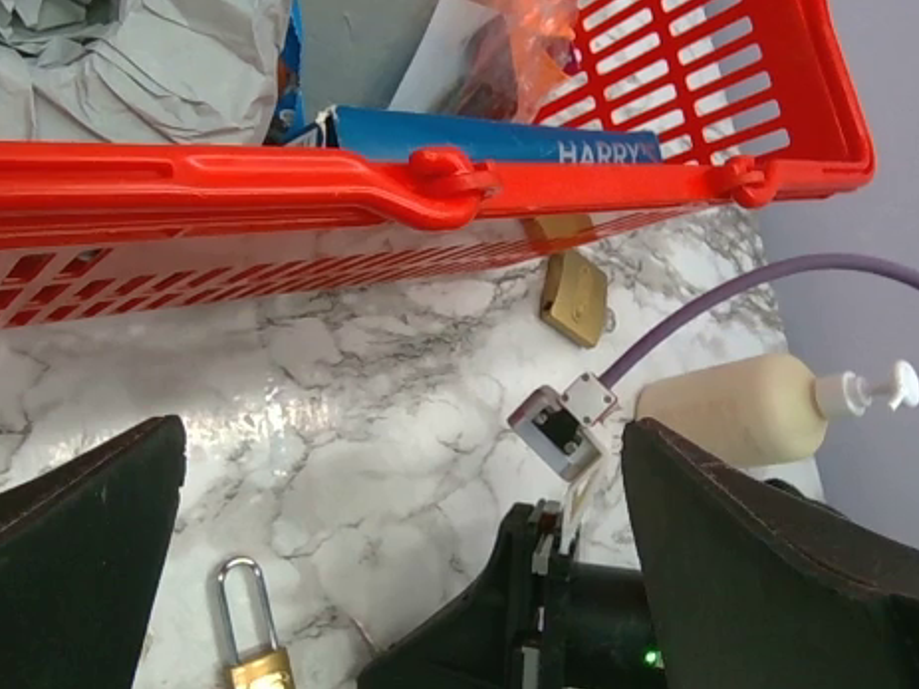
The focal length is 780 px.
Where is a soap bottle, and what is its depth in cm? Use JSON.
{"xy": [761, 410], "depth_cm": 52.1}
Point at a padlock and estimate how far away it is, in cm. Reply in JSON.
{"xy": [262, 684], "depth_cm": 36.4}
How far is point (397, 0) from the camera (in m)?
0.311
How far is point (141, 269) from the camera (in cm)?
25.6
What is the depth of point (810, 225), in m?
0.828
